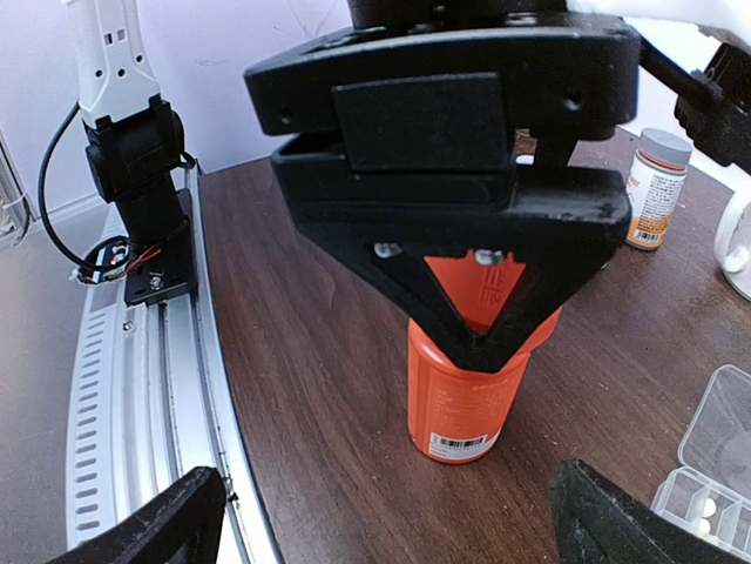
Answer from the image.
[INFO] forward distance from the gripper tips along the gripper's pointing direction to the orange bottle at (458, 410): 6.1 cm
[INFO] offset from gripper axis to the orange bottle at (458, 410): right by 3.0 cm, then down by 2.7 cm
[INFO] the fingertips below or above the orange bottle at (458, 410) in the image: below
